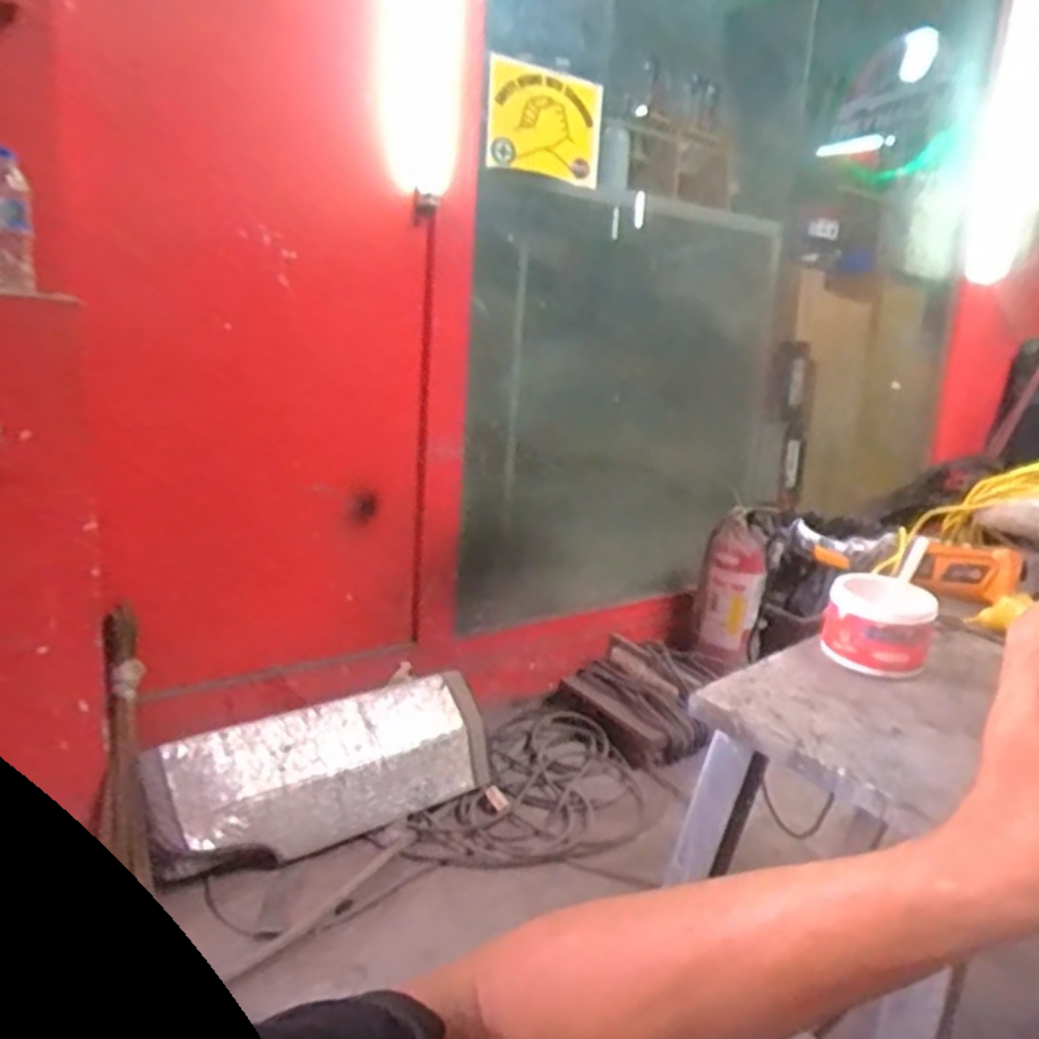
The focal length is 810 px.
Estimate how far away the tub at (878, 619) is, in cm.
86.0
